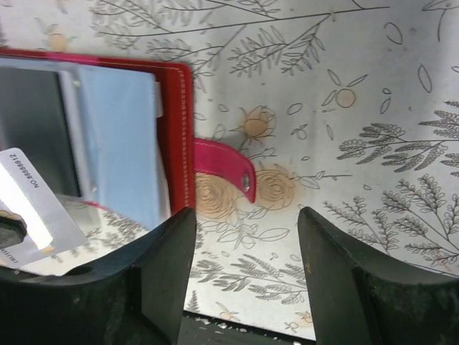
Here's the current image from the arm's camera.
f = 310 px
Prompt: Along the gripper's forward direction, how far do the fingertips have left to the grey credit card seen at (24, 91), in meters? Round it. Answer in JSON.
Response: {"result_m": 0.08}

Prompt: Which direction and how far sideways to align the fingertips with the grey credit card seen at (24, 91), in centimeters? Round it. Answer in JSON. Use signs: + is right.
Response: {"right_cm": -14}

